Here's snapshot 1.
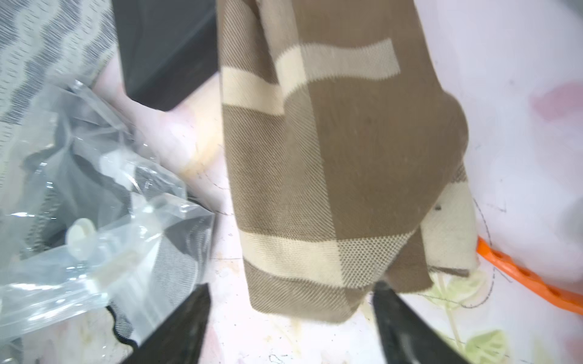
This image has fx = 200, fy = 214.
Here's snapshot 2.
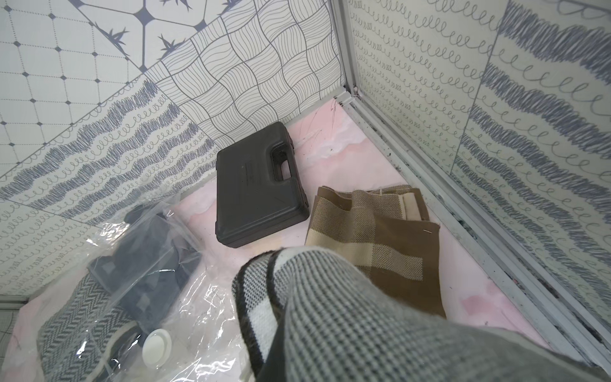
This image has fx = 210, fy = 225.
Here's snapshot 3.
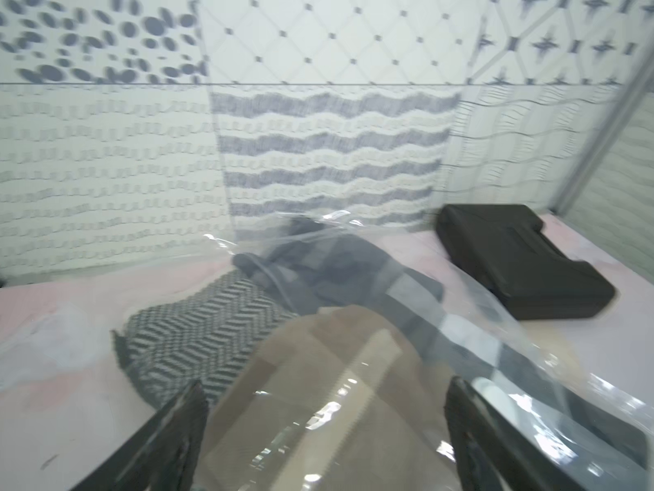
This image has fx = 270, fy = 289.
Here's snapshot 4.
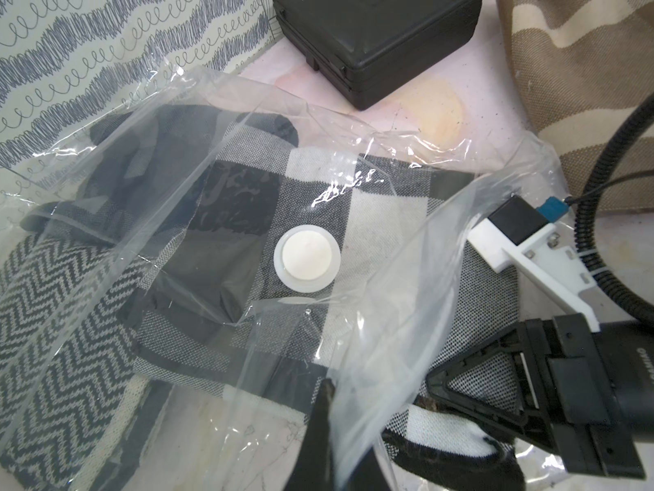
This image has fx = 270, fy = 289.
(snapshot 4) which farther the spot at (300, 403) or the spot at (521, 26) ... The spot at (521, 26)
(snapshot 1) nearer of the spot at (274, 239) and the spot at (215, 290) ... The spot at (274, 239)
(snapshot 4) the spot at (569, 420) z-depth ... 0.125m
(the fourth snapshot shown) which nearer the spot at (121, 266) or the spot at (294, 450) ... The spot at (294, 450)
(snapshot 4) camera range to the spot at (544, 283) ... 0.165m
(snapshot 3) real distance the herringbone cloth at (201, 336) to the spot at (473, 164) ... 0.573m
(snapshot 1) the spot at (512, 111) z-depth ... 0.153m
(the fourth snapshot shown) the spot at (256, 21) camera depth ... 0.440m
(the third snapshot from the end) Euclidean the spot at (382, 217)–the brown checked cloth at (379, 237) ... 0.034m
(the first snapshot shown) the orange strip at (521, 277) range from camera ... 0.134m
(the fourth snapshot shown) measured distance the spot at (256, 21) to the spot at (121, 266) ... 0.403m
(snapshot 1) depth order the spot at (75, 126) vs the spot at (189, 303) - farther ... The spot at (75, 126)
